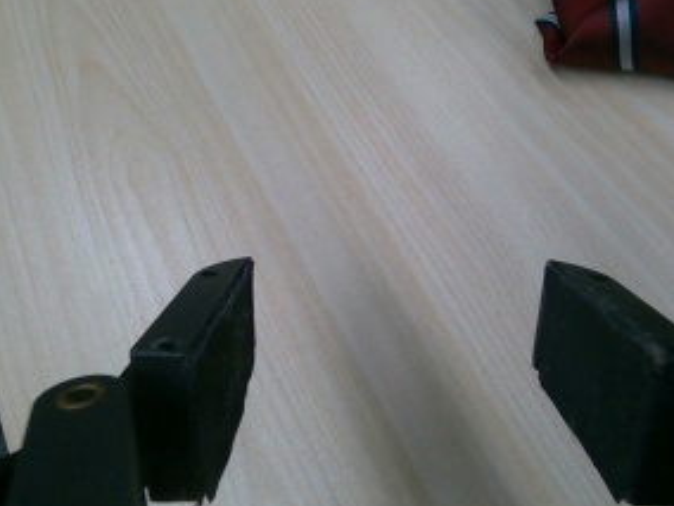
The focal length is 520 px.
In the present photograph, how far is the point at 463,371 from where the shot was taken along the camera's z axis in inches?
5.78

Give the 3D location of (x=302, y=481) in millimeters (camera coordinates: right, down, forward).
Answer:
(-10, 64, 144)

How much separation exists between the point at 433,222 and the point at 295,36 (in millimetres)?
88

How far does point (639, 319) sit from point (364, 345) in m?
0.09

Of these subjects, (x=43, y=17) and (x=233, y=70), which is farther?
(x=43, y=17)

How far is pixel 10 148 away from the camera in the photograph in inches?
7.66

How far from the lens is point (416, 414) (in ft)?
0.48

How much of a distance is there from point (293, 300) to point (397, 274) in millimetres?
33

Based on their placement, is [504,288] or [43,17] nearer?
[504,288]

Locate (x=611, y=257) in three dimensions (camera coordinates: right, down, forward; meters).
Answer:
(0.081, 0.001, 0.151)

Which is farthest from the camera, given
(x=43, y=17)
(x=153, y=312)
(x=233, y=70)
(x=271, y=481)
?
(x=43, y=17)

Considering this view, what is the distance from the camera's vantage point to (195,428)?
0.229 ft

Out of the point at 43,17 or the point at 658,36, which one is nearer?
the point at 658,36

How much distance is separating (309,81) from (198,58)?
45 mm

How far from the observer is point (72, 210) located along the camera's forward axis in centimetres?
18.2

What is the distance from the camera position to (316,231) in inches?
6.54

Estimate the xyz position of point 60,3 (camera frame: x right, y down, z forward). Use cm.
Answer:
(-11.4, -10.3, 21.4)

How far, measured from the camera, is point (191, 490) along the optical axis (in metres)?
0.07

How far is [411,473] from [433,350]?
34mm

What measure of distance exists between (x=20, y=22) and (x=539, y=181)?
21.4 cm

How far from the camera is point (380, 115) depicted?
0.18 m

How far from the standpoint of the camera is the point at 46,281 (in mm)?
175

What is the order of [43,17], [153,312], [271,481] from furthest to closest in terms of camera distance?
1. [43,17]
2. [153,312]
3. [271,481]
